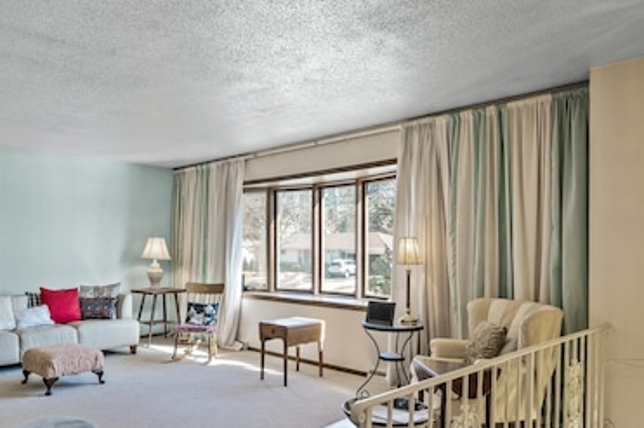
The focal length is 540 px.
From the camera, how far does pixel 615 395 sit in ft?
11.7

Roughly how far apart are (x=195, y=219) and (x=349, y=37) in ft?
16.6

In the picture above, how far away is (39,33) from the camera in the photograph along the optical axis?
9.64 feet

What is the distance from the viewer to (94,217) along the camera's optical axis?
23.6 ft

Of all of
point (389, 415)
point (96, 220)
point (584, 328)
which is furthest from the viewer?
point (96, 220)

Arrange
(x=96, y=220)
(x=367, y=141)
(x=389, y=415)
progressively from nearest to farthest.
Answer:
1. (x=389, y=415)
2. (x=367, y=141)
3. (x=96, y=220)

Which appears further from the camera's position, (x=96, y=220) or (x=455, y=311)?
(x=96, y=220)

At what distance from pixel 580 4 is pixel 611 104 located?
113cm

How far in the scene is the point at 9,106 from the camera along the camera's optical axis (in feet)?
14.4

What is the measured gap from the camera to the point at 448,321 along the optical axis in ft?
15.7

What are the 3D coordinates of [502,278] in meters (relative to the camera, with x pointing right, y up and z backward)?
(1.41, -0.53, -4.47)

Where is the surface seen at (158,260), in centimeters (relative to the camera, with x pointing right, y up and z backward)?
(-248, -71, -787)

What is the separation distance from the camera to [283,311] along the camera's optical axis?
654cm

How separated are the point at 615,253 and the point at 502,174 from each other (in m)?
1.13

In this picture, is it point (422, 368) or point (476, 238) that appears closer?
point (422, 368)

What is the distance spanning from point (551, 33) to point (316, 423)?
121 inches

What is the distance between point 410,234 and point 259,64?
233 centimetres

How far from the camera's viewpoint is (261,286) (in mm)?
7189

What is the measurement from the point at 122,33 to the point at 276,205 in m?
4.22

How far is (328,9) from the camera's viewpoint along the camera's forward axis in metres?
2.79

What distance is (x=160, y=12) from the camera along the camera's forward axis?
274 cm

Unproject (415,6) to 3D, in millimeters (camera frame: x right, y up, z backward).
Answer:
(442, 1014, -2795)
